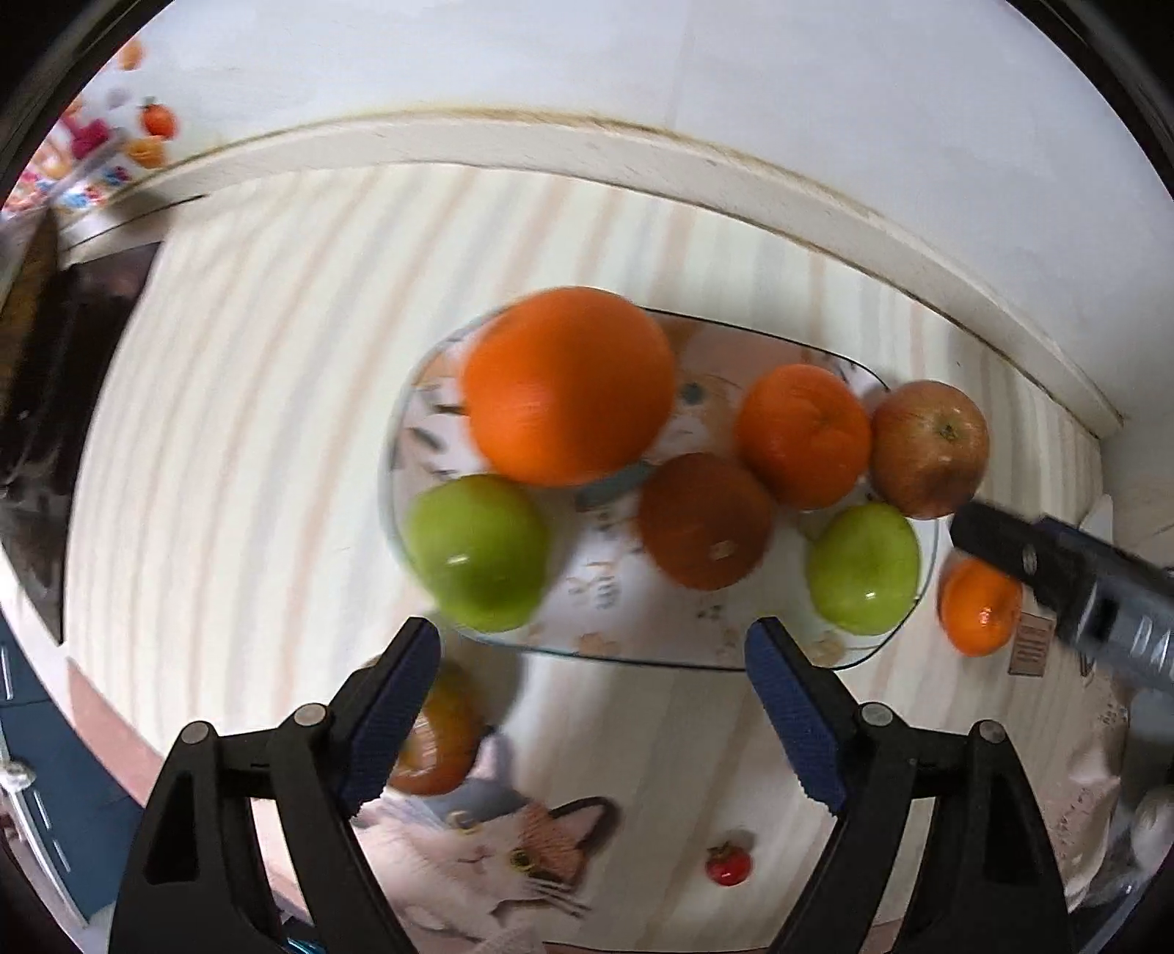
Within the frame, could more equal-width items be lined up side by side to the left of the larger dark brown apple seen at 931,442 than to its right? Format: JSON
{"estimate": "yes"}

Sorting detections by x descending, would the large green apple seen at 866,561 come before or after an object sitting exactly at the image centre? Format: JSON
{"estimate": "before"}

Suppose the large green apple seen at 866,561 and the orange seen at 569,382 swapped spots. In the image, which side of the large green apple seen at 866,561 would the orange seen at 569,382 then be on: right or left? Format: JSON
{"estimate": "right"}

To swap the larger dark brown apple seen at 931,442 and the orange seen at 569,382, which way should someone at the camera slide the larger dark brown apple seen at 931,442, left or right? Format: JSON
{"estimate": "left"}

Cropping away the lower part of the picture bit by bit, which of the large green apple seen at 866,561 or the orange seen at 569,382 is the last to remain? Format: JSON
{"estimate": "the orange"}

